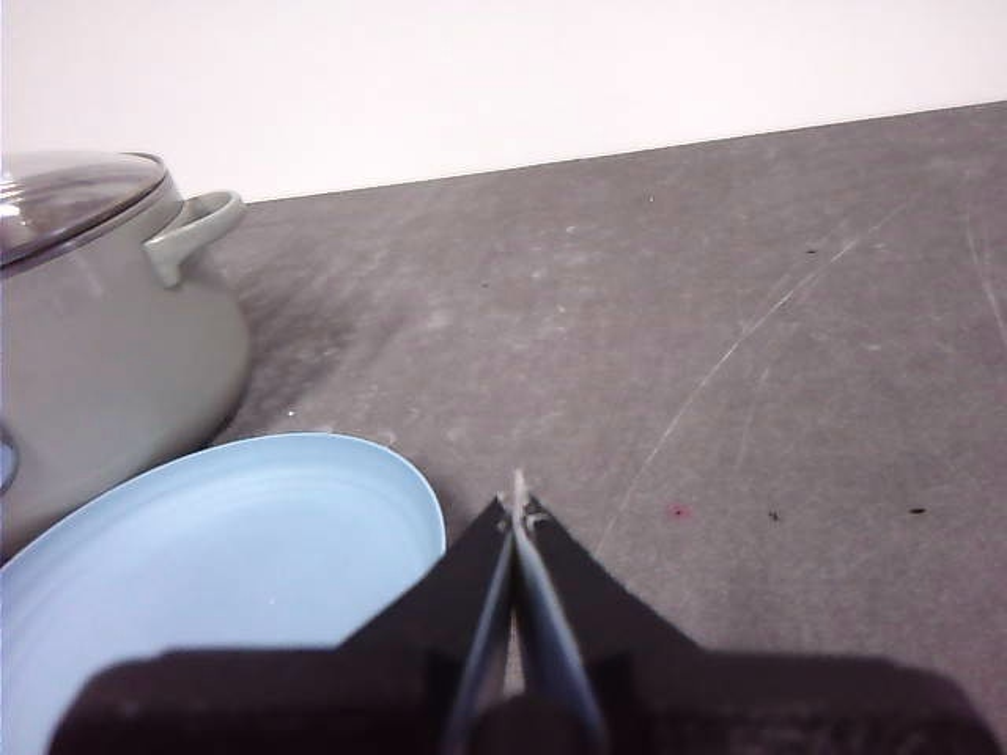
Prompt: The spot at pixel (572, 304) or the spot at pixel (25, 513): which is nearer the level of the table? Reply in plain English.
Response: The spot at pixel (572, 304) is lower.

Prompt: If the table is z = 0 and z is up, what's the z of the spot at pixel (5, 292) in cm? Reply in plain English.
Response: It's 12.9 cm up.

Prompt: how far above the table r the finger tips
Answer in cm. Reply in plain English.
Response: The tips are 12.3 cm up.

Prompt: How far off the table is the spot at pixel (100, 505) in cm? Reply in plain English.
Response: It's 2.7 cm up.

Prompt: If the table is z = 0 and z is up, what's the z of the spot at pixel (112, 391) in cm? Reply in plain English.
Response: It's 7.1 cm up.

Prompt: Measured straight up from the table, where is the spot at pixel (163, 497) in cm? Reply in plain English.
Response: It's 1.9 cm up.

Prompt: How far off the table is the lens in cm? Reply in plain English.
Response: It's 21.5 cm up.

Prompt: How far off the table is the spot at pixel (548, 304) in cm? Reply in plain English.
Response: It's 0.0 cm up.

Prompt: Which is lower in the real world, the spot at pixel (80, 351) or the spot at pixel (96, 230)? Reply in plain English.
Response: It's the spot at pixel (80, 351).

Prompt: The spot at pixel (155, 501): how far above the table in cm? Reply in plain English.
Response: Its height is 1.8 cm.

